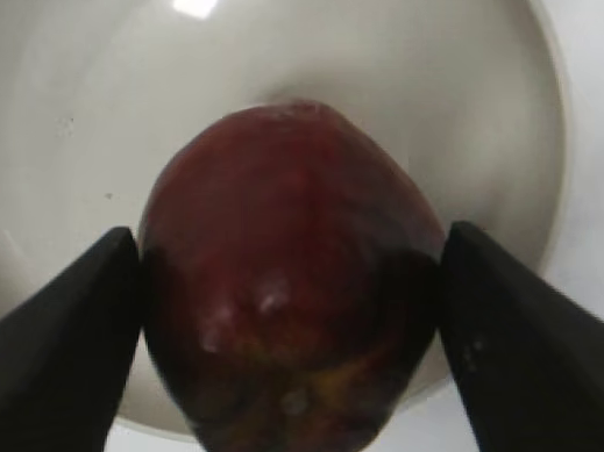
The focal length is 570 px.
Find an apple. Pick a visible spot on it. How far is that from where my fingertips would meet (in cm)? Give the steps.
Where the fingertips would meet: at (293, 272), depth ≈ 12.1 cm
Apple: at (290, 243), depth ≈ 9.9 cm
Forward = object depth − fingertip depth = 9.9 − 12.1 = -2.2 cm
Right of the fingertips ≈ 0.0 cm
Down from the fingertips ≈ -1.0 cm
Distance = √(forward² + right² + down²) = √((-2.2)² + 0.0² + (-1.0)²) = 2.4 cm
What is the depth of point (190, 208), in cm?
11.0
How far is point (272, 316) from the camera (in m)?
0.09
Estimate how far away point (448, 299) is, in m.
0.12
